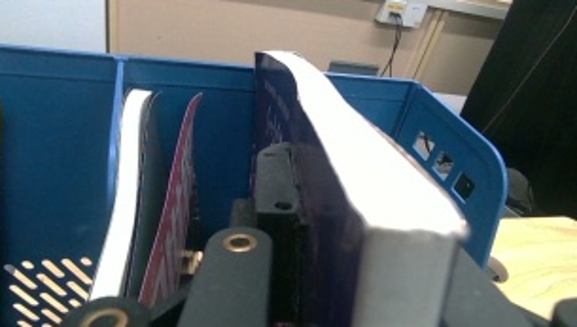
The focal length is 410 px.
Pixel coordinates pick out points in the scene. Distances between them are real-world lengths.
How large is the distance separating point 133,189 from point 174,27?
4.434 ft

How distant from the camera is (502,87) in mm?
1478

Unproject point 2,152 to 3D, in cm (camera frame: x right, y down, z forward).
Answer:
(-13.7, -0.5, 18.9)

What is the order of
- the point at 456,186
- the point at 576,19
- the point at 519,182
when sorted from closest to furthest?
the point at 456,186 → the point at 576,19 → the point at 519,182

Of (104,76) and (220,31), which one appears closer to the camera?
(104,76)

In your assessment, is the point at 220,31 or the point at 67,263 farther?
the point at 220,31

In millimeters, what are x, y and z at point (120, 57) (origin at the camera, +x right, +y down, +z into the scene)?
(-77, -48, 181)

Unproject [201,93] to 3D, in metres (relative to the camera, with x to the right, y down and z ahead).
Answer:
(-0.042, -0.034, 0.197)

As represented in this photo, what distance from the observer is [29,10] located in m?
1.175

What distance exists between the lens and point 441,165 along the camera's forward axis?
0.236 m

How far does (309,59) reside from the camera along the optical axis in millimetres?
1556

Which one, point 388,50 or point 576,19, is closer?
point 576,19

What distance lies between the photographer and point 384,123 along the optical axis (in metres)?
0.255

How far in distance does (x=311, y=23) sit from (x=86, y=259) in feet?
4.429

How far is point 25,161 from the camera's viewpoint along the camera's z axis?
0.643 feet

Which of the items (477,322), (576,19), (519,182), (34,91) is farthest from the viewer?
(519,182)

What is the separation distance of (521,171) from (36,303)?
1.839 metres

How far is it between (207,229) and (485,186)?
0.162m

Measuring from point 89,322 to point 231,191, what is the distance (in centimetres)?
18.9

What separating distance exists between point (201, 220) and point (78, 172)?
0.078 m

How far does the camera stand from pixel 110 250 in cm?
10.6

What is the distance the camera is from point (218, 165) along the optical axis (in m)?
0.234

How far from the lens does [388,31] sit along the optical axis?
1.549 meters
